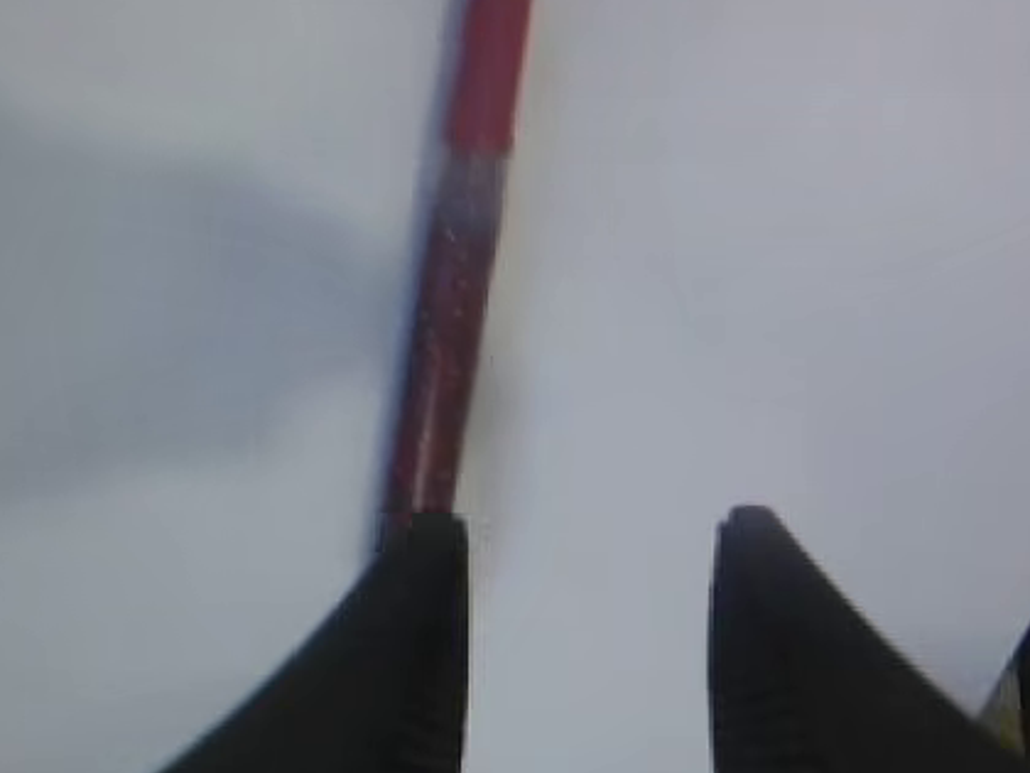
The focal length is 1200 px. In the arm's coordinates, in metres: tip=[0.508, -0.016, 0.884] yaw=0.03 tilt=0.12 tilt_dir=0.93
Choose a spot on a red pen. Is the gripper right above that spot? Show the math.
Red pen: pixel (479, 131)
Where the gripper would land: (542, 272)
Error right in the picture ≈ -0.011 m
Error up in the picture ≈ 0.029 m
Picture right, in the arm's axes = (cos(yaw), sin(yaw)) = (cos(0.03), sin(0.03)) = (1.000, 0.030)
Picture up, in the arm's axes = (-sin(yaw), cos(yaw)) = (-0.030, 1.000)
Move = error right · picture right + error up · picture up = -0.011 · (1.000, 0.030) + 0.029 · (-0.030, 1.000) = (-0.012, 0.029) m
Target = tip + move = (0.508, -0.016) + (-0.012, 0.029) = (0.496, 0.013) m
Distance to move = √((-0.012)² + 0.029²) = 0.031 m
Lined up (within 0.02 m)? 0.031 ≥ 0.02, so no
